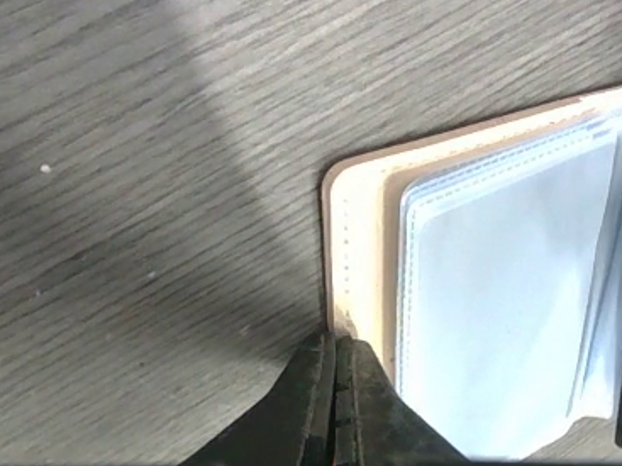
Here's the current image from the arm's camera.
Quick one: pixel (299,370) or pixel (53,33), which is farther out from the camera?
pixel (299,370)

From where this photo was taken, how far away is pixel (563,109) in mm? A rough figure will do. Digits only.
146

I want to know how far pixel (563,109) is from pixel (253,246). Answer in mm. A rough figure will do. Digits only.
69

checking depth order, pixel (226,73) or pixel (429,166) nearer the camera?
pixel (226,73)

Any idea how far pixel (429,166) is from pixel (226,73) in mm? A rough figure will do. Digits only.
44

